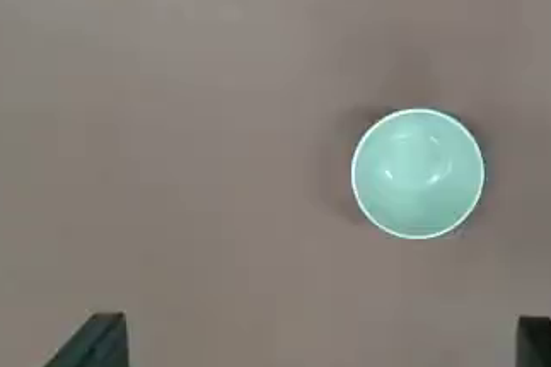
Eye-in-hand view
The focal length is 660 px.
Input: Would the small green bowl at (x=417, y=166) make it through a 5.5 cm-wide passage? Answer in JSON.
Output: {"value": false}
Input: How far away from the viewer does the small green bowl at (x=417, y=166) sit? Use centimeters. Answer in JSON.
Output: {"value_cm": 64}
